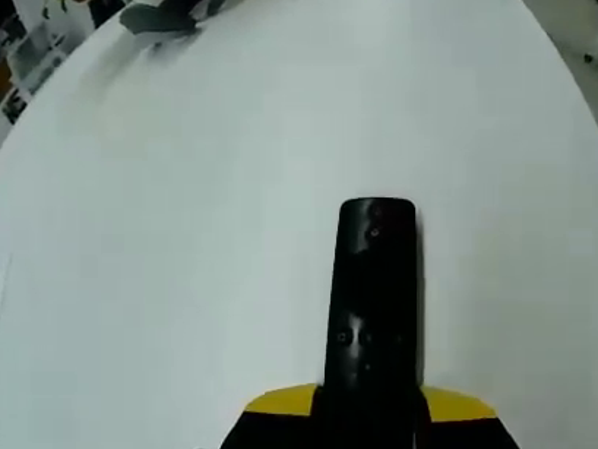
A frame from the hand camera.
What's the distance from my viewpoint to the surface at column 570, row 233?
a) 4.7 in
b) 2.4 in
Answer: a) 4.7 in
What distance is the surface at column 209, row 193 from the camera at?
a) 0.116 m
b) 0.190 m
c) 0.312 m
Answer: b) 0.190 m
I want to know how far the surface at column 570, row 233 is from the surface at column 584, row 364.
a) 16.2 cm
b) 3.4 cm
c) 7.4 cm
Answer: c) 7.4 cm
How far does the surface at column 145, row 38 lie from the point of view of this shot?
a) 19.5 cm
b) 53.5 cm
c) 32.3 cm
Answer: c) 32.3 cm
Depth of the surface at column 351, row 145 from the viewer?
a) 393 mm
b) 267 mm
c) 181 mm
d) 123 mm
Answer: c) 181 mm
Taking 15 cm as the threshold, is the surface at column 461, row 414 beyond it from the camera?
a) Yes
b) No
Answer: b) No
